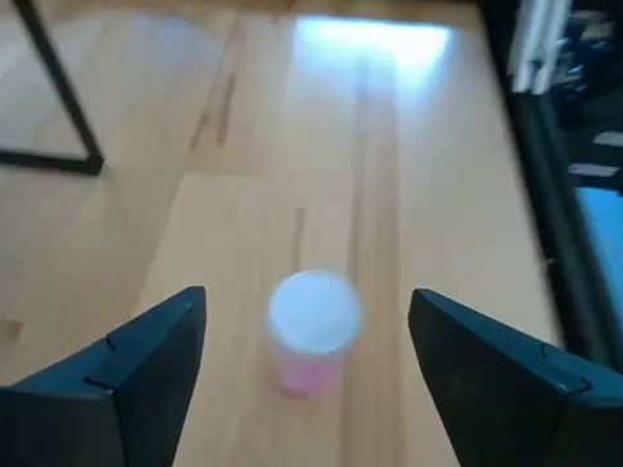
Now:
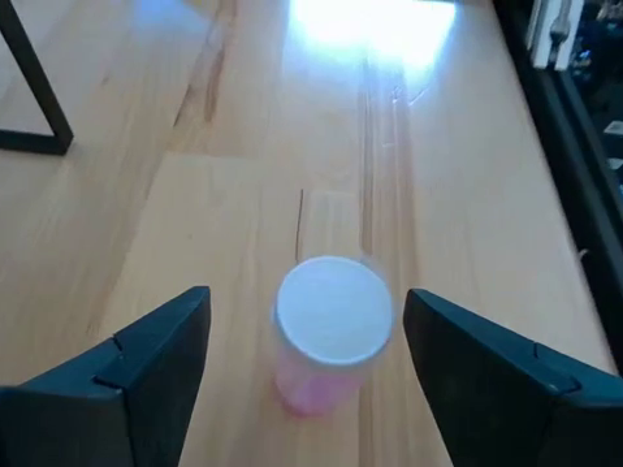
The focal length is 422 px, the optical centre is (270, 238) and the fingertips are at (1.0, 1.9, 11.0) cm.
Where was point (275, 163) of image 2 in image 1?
[278, 181]
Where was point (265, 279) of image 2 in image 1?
[267, 282]
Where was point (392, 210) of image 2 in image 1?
[379, 222]
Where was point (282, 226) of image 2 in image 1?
[284, 237]
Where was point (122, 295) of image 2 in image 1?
[149, 299]
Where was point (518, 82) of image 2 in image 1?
[502, 103]
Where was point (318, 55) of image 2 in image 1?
[319, 80]
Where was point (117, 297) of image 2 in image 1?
[145, 300]
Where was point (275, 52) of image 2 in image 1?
[280, 78]
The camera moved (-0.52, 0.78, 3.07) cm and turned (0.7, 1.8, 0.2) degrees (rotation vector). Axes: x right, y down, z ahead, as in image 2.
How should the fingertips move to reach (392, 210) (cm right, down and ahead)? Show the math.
In image 1: (379, 222)
Lens distortion: small
With the camera's turn undone = (379, 222) rotated by (-0.7, -1.8, -0.2) degrees = (365, 227)
Disparity in x = 365 - 392 = -27 px
Pixels from centre = 365 - 270 = 95 px
Depth = (focal length * move right - pixels from centre * move ahead) / disparity = (422 * (-0.52) - 95 * 3.07) / (-27) = (-219.44 - 291.65) / (-27) = -511.09 / (-27) = 18.9 cm
Right of the camera = (x - centre x) * depth / focal length = (392 - 270) * 18.9 / 422 = 5.5 cm
Down from the camera = (y - centre y) * depth / focal length = (210 - 238) * 18.9 / 422 = -1.3 cm
From the fingertips = (right, down, depth) - fingertips = (5.5, -1.3, 18.9) - (1.0, 1.9, 11.0) = (4.5, -3.2, 7.9) cm
Is that point where the fingertips would close? no
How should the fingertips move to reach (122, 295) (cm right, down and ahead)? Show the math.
In image 1: (149, 299)
Lens distortion: small
With the camera's turn undone = (149, 299) rotated by (-0.7, -1.8, -0.2) degrees = (135, 305)
Disparity in x = 135 - 122 = 13 px
Pixels from centre = 135 - 270 = -135 px
Depth = (focal length * move right - pixels from centre * move ahead) / disparity = (422 * (-0.52) - (-135) * 3.07) / 13 = (-219.44 - (-414.45)) / 13 = 195.01 / 13 = 15.0 cm
Right of the camera = (x - centre x) * depth / focal length = (122 - 270) * 15.0 / 422 = -5.3 cm
Down from the camera = (y - centre y) * depth / focal length = (295 - 238) * 15.0 / 422 = 2.0 cm
From the fingertips = (right, down, depth) - fingertips = (-5.3, 2.0, 15.0) - (1.0, 1.9, 11.0) = (-6.3, 0.1, 4.0) cm
Is that point where the fingertips would close? no
